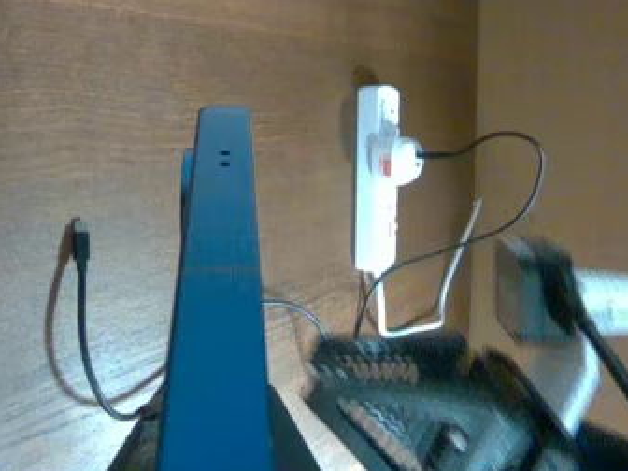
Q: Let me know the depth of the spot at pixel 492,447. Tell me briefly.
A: Roughly 259 millimetres.
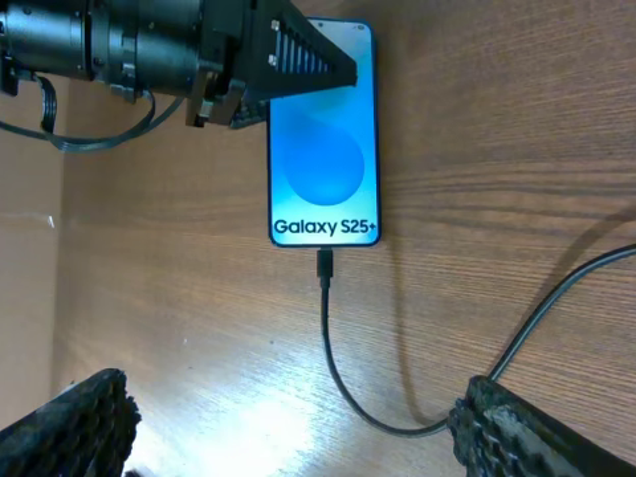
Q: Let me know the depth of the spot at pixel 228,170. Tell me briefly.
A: Roughly 425 millimetres.
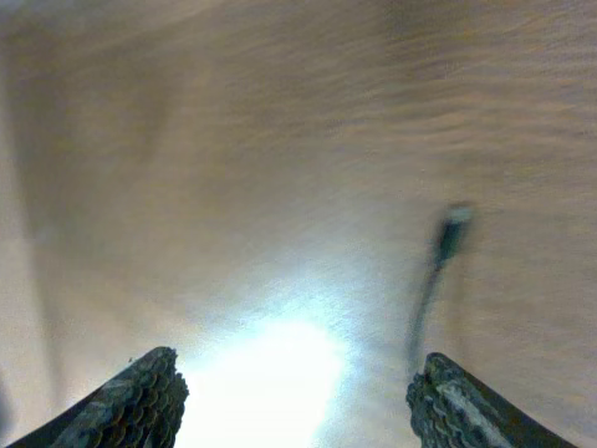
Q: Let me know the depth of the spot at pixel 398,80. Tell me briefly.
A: Roughly 213 millimetres.
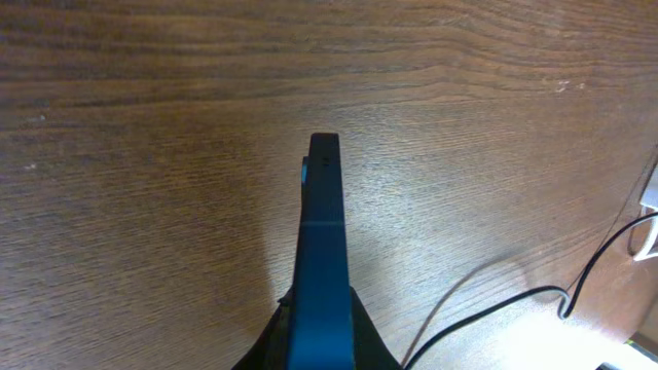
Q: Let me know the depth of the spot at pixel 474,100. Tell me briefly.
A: Roughly 183 millimetres.
